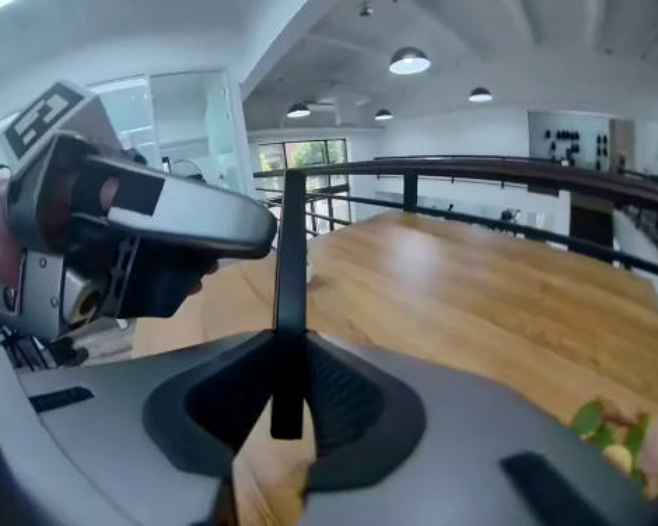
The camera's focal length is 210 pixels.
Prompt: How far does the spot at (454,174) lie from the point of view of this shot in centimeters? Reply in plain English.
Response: It's about 77.7 centimeters away.

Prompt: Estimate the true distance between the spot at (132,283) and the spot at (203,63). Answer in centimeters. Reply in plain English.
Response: Looks like 284.7 centimeters.

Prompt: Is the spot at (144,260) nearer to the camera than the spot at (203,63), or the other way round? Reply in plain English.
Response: It's the spot at (144,260).

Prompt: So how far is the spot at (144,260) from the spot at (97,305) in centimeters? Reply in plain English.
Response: roughly 4.7 centimeters

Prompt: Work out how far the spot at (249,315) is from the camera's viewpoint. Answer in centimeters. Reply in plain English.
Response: Roughly 38.2 centimeters.

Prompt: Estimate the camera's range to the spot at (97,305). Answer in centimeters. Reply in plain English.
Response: It's roughly 8.7 centimeters from the lens.

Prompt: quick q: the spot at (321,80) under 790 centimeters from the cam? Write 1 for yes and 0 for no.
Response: 1

